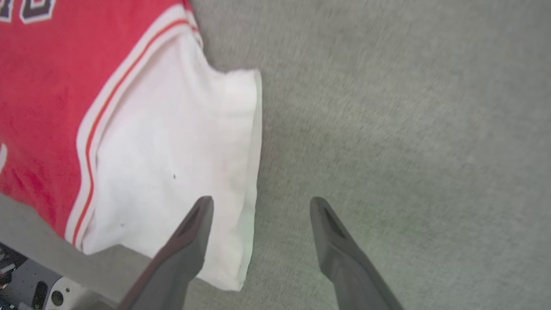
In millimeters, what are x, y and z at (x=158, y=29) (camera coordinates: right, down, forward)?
(-62, -66, 127)

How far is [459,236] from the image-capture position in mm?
134

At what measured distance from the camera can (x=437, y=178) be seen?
5.26 inches

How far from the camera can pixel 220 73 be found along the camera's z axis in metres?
0.13

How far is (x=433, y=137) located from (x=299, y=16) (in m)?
0.09

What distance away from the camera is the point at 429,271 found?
13.5 cm

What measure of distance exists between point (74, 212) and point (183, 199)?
0.07 m

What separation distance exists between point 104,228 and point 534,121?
9.50 inches

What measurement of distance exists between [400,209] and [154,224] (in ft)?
0.45

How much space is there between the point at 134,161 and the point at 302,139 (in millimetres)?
93

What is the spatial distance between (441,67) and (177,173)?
15.0 centimetres

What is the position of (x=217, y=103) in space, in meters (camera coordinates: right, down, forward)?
(-0.030, -0.027, 0.127)

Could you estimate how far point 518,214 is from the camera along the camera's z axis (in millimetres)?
132

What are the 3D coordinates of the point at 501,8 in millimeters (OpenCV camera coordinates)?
(117, -76, 132)

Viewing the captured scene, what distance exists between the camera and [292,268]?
0.14 meters

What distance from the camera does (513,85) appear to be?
13.2 cm

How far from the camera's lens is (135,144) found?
0.435 ft

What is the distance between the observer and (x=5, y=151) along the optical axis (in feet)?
0.46
